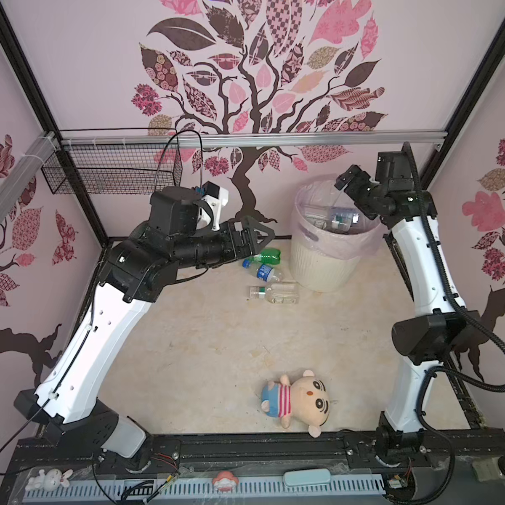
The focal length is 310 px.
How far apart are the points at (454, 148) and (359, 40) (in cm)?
45.6
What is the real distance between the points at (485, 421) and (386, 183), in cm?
73.1
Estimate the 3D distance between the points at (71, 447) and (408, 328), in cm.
55.9
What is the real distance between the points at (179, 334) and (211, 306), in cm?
14.5
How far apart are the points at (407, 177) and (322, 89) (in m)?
0.413
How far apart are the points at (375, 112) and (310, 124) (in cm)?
19.0
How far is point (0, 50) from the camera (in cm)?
73.3
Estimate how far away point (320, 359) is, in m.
0.911
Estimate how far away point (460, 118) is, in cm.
88.6
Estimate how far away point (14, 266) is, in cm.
77.9
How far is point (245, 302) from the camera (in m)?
1.044
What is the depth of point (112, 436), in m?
0.535
